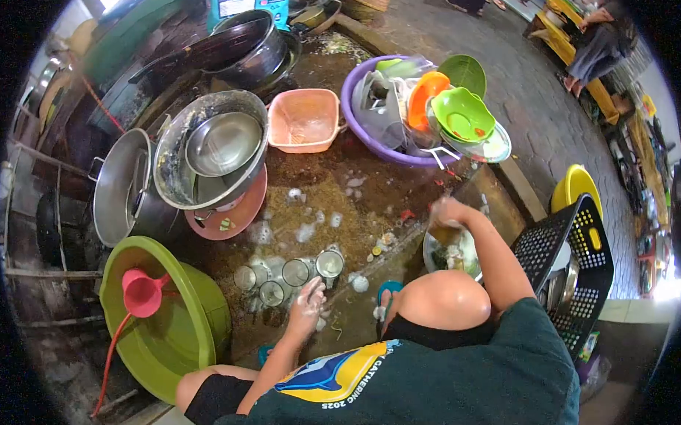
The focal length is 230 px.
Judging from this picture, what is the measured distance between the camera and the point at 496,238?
0.333 metres

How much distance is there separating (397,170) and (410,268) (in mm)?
318

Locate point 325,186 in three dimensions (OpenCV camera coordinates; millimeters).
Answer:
(-49, -84, 727)

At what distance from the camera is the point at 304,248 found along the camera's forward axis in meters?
0.691

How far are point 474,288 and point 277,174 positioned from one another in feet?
2.155

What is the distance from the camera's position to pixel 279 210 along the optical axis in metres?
0.717

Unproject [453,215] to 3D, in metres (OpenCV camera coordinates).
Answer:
(0.233, 0.007, 0.429)

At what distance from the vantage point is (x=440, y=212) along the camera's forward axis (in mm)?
457

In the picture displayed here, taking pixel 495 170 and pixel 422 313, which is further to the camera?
pixel 495 170

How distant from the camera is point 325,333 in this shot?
0.607 meters

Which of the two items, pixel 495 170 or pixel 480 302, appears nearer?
pixel 480 302

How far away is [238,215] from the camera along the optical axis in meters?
0.830

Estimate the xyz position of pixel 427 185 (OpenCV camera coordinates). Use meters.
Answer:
(0.291, -0.091, 0.713)

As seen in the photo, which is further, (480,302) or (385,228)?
(385,228)

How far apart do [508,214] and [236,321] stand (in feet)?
3.424

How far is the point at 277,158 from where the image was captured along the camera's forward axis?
74.0 centimetres

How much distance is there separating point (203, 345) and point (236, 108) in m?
0.661

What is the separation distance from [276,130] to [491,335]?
0.748m

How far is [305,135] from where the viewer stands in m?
0.744

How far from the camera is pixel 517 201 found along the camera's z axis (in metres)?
0.658

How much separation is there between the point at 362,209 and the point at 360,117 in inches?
11.12
